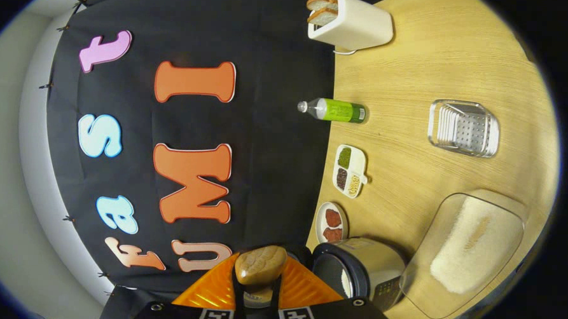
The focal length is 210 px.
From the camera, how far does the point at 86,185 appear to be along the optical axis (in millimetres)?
590

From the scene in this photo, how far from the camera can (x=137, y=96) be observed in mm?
571

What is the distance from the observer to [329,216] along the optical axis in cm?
76.1

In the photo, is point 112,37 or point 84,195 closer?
point 112,37

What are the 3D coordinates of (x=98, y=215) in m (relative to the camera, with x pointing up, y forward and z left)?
(-0.319, 0.642, 0.897)

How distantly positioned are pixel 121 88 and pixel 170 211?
2.025 feet

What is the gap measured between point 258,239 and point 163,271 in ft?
2.066

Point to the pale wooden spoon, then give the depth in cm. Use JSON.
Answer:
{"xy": [260, 265], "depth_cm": 9.1}

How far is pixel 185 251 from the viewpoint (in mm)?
821

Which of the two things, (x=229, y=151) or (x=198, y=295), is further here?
(x=229, y=151)

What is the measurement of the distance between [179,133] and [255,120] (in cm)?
28.5

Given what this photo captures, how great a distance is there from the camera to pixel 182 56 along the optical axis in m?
0.574

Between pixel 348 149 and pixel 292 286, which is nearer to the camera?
pixel 292 286

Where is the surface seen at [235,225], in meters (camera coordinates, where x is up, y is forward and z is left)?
(-0.334, 0.839, 0.211)

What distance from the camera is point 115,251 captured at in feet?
2.351

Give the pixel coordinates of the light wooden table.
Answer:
(417, 69)

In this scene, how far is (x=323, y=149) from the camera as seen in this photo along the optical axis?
835mm

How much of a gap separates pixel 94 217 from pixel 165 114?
0.732 metres

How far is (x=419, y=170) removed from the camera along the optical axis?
1.274ft
